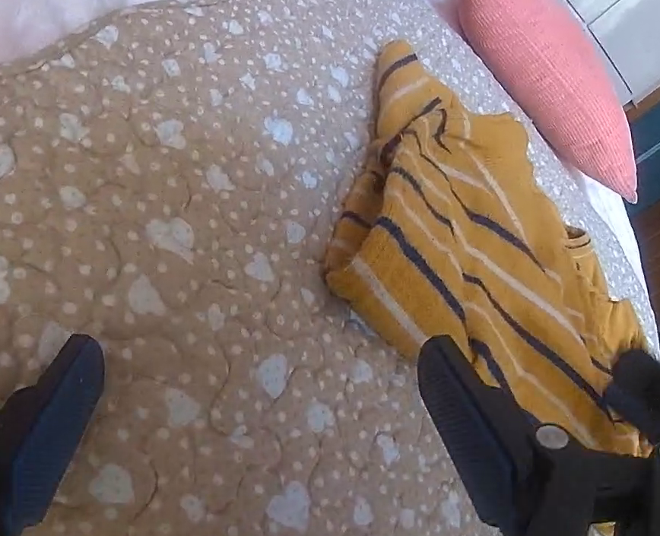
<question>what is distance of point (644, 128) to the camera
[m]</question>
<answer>~2.439 m</answer>
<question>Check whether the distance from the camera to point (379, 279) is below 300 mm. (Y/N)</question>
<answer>Y</answer>
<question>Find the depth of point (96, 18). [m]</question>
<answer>~0.172 m</answer>
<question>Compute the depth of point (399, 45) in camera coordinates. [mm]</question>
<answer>~346 mm</answer>
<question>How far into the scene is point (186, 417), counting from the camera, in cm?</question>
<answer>~13.0 cm</answer>
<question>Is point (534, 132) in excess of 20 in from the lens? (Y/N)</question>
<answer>Y</answer>
